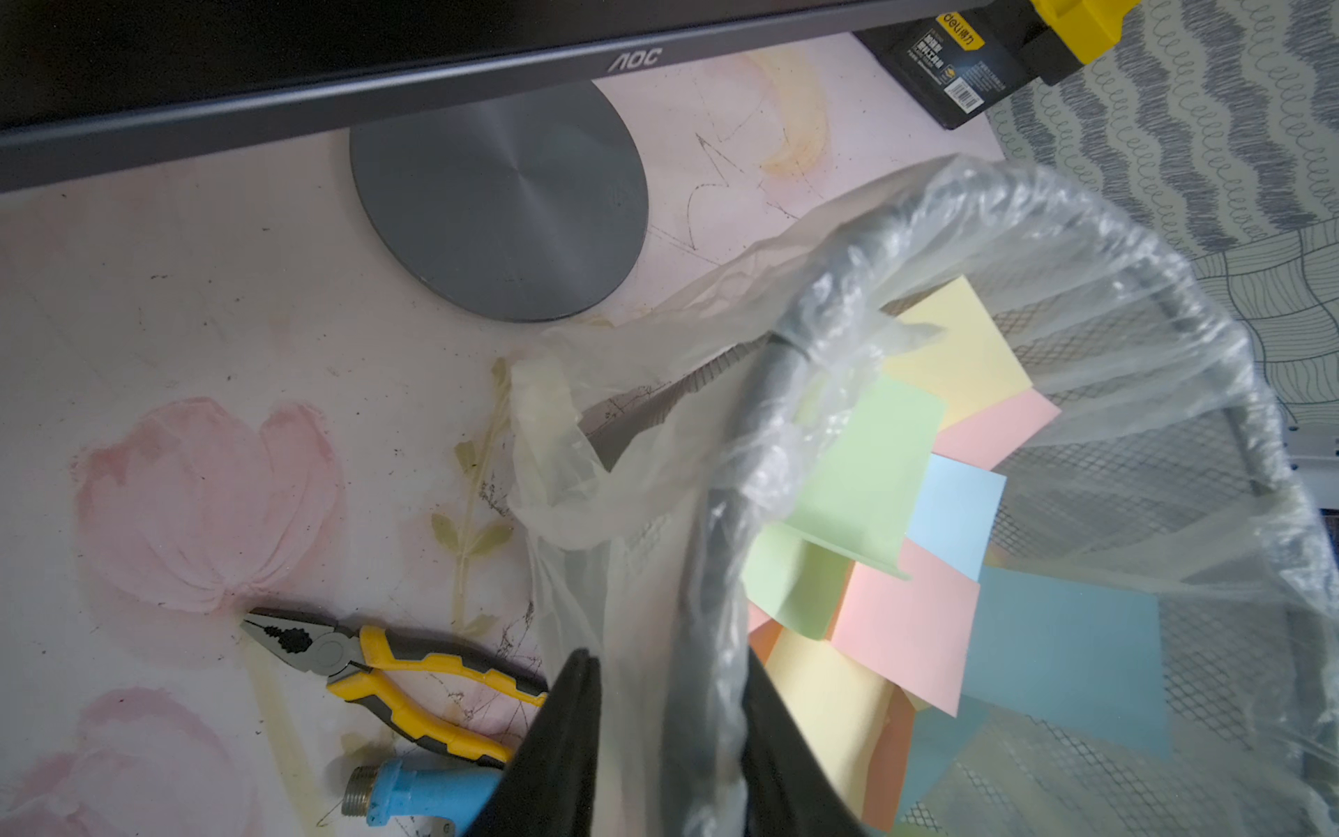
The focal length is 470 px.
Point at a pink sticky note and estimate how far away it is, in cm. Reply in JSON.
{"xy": [904, 623], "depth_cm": 18.3}
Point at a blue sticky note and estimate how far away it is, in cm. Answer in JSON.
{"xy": [1067, 640], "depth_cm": 19.4}
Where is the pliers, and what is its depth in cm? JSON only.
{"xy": [309, 640], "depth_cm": 24.6}
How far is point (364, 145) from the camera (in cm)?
29.0
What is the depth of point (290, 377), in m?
0.269
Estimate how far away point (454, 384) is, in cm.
30.4
